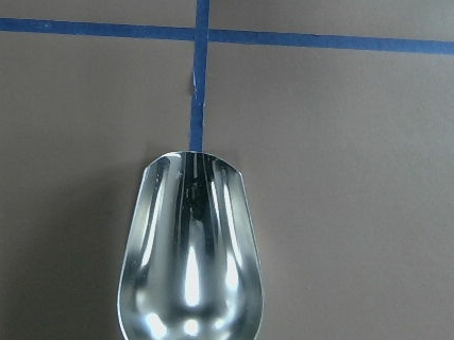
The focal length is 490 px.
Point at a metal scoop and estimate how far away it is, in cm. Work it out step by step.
Position in the image: (189, 294)
Edge pixels: (125, 253), (256, 253)
Size in the image = 256 - 125 = 131 px
Physical size ~ 9.0 cm
Distance from the camera = focal length * physical size / size in the image = 490 * 9.0 / 131 = 33.7 cm
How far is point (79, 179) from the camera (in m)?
0.368
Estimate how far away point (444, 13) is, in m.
0.377
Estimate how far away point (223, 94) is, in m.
0.372
